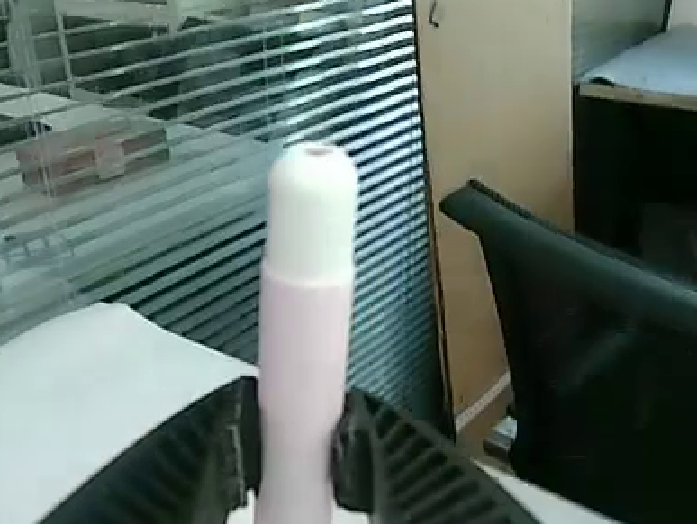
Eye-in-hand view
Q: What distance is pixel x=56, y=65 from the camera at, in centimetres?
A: around 71.6 centimetres
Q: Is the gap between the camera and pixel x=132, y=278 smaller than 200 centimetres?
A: yes
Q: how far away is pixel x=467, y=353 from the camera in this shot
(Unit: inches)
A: around 47.4 inches
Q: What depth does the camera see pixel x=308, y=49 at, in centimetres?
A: around 95.4 centimetres
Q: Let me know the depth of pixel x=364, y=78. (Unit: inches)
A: around 41.2 inches
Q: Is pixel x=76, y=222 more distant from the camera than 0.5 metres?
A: yes
